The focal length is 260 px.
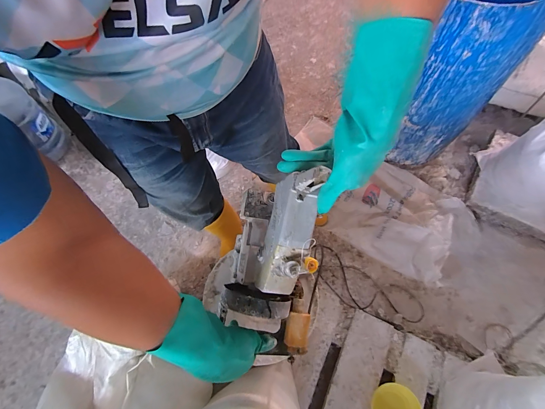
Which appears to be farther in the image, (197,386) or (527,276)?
(527,276)

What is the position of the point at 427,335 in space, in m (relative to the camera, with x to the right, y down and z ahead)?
(0.619, 0.523, 1.044)

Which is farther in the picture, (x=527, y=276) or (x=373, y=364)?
(x=527, y=276)

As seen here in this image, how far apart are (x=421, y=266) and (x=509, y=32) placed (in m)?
0.83

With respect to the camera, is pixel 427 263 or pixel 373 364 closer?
pixel 373 364

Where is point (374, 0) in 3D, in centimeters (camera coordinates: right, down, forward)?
(11.0, -22.1, 28.2)

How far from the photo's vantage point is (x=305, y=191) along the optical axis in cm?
36.6

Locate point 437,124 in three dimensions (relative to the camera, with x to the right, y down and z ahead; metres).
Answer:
(0.677, -0.329, 1.068)

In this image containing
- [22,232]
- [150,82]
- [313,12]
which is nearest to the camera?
[22,232]

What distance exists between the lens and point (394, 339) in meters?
0.93

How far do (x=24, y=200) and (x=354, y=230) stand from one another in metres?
1.17

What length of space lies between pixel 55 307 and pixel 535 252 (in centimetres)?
169.5

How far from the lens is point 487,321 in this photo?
1.07 meters

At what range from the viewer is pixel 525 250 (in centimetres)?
119.1

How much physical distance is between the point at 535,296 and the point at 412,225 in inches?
23.58

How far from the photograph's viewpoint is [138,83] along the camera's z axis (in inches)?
10.78

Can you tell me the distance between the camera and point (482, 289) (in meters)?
1.12

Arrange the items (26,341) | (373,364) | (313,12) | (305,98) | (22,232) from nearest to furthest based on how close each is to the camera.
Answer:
(22,232)
(373,364)
(26,341)
(305,98)
(313,12)

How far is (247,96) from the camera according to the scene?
1.604 ft

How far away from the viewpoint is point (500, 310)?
3.606 ft

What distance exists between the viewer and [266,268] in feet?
1.38

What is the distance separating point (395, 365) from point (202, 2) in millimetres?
1109

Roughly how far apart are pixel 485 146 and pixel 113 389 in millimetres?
1853
